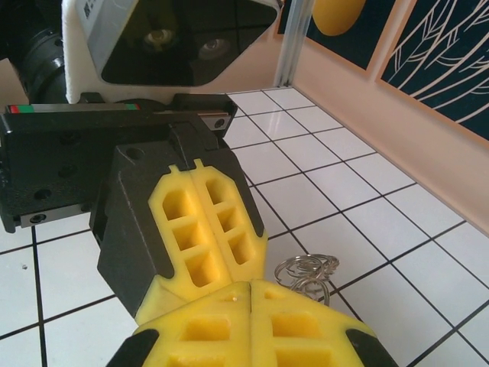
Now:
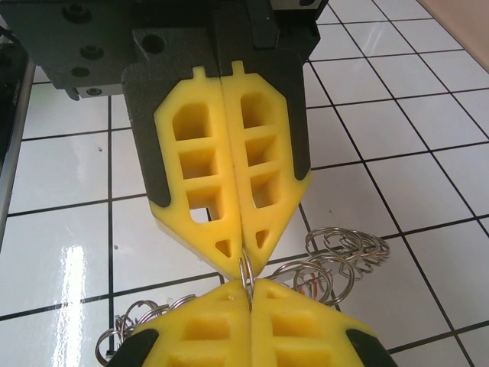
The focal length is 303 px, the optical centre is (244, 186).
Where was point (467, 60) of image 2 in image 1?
[349, 134]
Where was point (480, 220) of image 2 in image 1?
[393, 263]
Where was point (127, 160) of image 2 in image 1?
[59, 273]
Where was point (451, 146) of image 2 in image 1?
[355, 204]
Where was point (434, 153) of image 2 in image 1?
[344, 213]
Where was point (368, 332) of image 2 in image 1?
on the gripper
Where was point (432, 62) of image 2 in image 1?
[324, 139]
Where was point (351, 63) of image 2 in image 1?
[260, 147]
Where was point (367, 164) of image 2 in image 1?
[294, 232]
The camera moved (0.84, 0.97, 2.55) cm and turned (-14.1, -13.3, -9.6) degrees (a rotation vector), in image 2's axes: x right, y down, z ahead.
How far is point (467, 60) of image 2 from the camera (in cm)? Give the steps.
Match in image 1: (349, 134)
Lens distortion: small
With the camera's turn undone = (349, 134) rotated by (14.1, 13.3, 9.6) degrees = (465, 69)
Shift in y = 69 − 60 = 9 px, too small to triangulate
Depth by eye ≈ 51.5 cm
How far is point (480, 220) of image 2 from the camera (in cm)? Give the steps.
Match in image 1: (393, 263)
Lens distortion: small
With the camera's turn undone = (393, 263) rotated by (14.1, 13.3, 9.6) degrees = (472, 225)
Shift in x = 472 − 480 = -8 px, too small to triangulate
Depth by eye ≈ 34.4 cm
